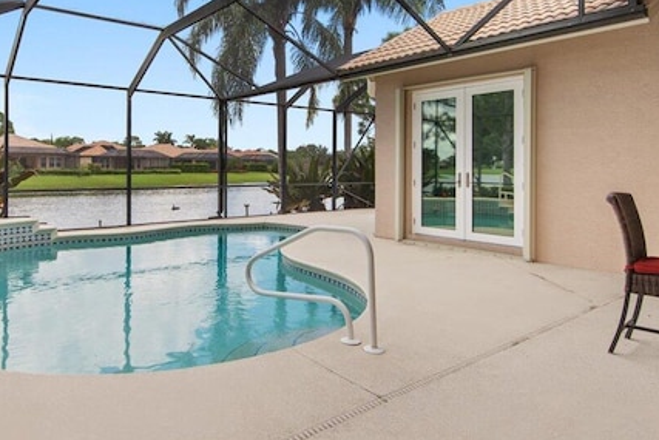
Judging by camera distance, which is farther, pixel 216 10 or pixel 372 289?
pixel 216 10

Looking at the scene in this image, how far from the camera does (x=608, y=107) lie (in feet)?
20.2

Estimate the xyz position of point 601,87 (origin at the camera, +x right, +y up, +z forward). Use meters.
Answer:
(3.24, 1.63, 6.20)

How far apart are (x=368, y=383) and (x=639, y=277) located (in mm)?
2042

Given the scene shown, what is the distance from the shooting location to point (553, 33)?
5.96 metres

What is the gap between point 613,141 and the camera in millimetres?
6134

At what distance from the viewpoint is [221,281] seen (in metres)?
6.67

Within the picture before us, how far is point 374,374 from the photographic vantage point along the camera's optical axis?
3.09m

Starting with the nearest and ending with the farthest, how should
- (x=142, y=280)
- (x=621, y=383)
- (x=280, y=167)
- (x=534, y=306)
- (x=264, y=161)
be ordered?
1. (x=621, y=383)
2. (x=534, y=306)
3. (x=142, y=280)
4. (x=280, y=167)
5. (x=264, y=161)

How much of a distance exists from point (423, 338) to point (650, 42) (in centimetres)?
456

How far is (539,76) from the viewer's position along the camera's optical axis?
6.73 m

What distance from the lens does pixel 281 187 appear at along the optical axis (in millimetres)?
12281

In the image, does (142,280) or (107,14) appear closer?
(142,280)

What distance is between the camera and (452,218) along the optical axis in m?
7.83

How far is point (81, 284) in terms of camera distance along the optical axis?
6.13m

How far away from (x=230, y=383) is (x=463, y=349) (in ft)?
5.44

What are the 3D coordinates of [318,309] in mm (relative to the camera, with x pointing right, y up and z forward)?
(-151, -1000, 5611)

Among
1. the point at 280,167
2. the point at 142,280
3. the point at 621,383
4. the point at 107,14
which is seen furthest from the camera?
the point at 280,167

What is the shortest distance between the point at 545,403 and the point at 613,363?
35.8 inches

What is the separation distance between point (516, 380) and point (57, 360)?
3471 millimetres

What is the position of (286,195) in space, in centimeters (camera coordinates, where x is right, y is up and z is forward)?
(-117, 66, 1254)

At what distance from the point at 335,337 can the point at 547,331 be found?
1666 mm

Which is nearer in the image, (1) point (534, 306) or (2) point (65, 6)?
(1) point (534, 306)
